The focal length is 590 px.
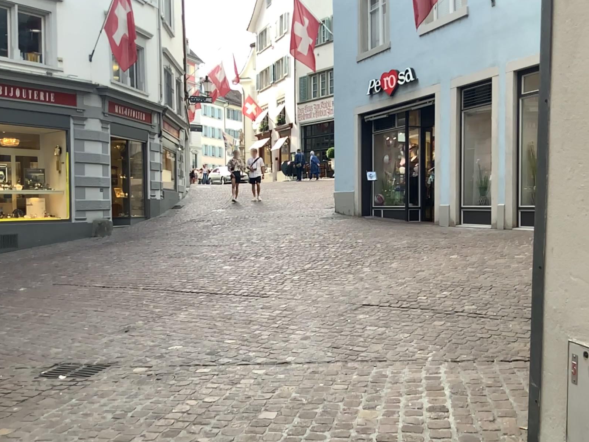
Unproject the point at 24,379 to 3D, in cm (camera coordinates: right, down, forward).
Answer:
(-191, 112, 419)

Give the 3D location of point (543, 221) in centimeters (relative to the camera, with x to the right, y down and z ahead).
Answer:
(72, 0, 171)

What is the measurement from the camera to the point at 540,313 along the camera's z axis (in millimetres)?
1705

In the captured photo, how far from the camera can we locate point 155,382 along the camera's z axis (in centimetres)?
396

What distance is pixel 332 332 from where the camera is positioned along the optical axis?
16.2 ft

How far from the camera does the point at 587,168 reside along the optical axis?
154cm

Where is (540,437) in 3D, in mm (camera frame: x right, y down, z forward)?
(712, 627, 1697)

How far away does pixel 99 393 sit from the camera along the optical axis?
148 inches

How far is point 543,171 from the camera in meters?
1.70

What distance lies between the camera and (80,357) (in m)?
4.78

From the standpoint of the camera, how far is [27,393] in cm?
383

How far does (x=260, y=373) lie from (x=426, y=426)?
1404 millimetres

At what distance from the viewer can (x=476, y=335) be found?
4.47m

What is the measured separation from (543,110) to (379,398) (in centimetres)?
210
